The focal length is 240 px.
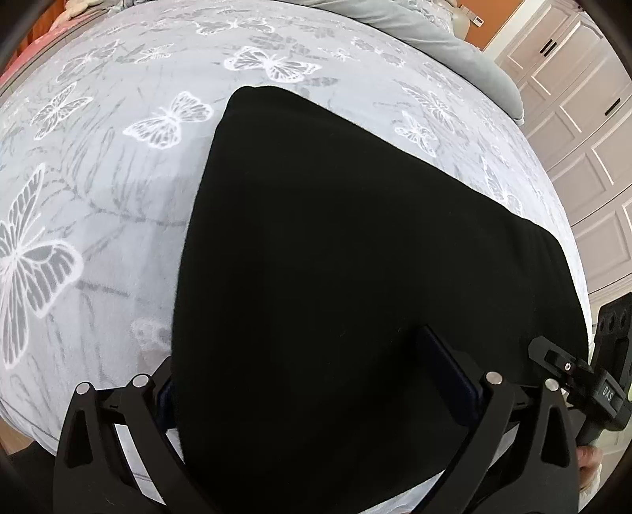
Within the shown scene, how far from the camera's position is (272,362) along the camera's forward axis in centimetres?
9.5

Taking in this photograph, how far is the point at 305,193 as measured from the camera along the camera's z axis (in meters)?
0.13

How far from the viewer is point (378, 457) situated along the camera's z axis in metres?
0.09

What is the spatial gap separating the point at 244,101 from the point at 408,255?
16.5cm

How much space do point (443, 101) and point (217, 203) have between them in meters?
0.46

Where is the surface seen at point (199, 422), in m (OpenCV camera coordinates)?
(-0.045, 0.065, 0.071)

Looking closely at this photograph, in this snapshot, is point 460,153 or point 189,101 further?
point 460,153

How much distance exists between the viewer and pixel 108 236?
0.11 meters

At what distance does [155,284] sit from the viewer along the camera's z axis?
0.11 m

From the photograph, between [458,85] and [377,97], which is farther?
[458,85]

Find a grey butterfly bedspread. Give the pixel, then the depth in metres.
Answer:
(118, 197), 0.116 metres

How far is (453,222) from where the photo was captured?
173 millimetres

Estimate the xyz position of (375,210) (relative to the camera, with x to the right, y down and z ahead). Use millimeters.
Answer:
(38, -29, 147)

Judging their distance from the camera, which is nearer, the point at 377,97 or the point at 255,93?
the point at 255,93

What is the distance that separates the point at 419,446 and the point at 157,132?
0.28m

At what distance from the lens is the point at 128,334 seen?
0.307 ft

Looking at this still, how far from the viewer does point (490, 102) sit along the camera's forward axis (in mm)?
618

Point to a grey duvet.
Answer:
(434, 35)
